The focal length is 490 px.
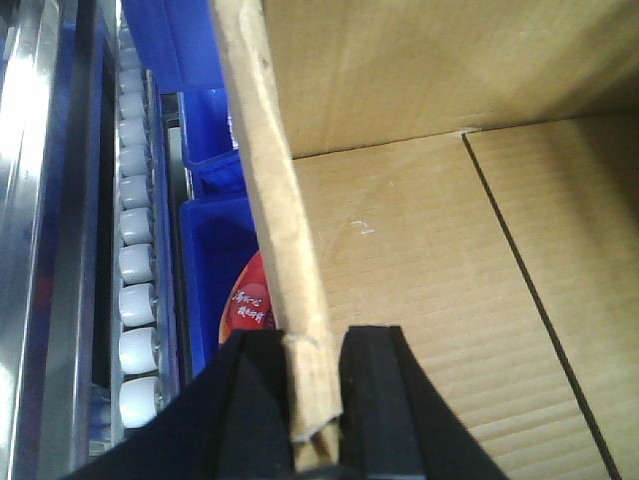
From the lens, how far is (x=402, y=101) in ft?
0.96

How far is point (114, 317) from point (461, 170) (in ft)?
0.93

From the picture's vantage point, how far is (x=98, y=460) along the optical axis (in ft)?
0.22

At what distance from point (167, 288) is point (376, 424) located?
37.7 centimetres

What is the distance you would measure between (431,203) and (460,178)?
2.9 centimetres

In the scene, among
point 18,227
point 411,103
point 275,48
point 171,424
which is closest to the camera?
point 171,424

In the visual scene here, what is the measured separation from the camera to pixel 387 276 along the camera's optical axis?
0.30 m

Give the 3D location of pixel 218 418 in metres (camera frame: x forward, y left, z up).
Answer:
(0.076, 0.014, -0.031)

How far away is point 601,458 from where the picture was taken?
0.27m

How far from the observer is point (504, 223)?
1.062 feet

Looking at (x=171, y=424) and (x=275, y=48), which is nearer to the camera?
(x=171, y=424)

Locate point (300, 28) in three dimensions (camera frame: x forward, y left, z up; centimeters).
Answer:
(21.3, 0.3, 8.1)

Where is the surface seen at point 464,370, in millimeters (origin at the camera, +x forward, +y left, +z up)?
(286, -91, -88)

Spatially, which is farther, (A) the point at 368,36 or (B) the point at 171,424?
(A) the point at 368,36

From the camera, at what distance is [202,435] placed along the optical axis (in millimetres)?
71

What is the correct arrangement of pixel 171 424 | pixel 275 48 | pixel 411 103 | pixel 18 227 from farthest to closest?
1. pixel 18 227
2. pixel 411 103
3. pixel 275 48
4. pixel 171 424

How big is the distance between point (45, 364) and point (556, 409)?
33.2 centimetres

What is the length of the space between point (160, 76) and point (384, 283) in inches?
11.74

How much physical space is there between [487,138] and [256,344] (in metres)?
0.30

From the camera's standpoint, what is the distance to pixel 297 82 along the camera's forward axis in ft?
0.83

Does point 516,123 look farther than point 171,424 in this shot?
Yes

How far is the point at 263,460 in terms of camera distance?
7.2 centimetres

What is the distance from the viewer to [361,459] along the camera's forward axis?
72 millimetres
